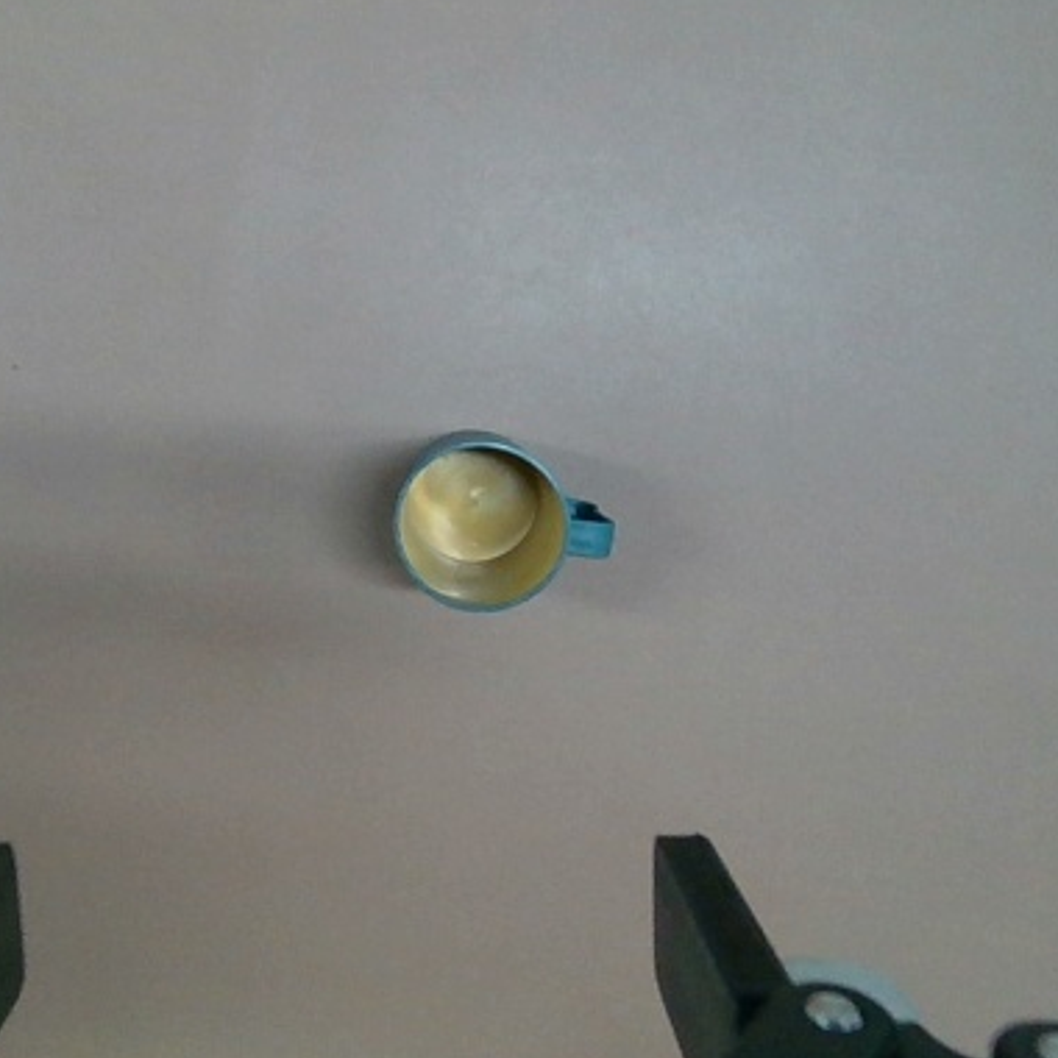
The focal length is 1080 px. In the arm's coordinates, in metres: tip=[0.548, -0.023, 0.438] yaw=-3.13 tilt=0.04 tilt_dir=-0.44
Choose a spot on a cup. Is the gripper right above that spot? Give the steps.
Cup: pixel (491, 527)
Where the gripper would land: (415, 496)
Offset right in the picture: about 0.042 m
Offset up in the picture: about -0.020 m
Picture right, in the arm's axes = (cos(yaw), sin(yaw)) = (cos(-3.13), sin(-3.13)) = (-1.000, -0.012)
Picture up, in the arm's axes = (-sin(yaw), cos(yaw)) = (0.012, -1.000)
Move = offset right * picture right + offset up * picture up = 0.042 * (-1.000, -0.012) + (-0.020) * (0.012, -1.000) = (-0.042, 0.019) m
Target = tip + move = (0.548, -0.023) + (-0.042, 0.019) = (0.506, -0.004) m
Distance to move = sqrt((-0.042)^2 + 0.019^2) = 0.046 m
Lined up (within 0.02 m)? 0.046 >= 0.02, so no
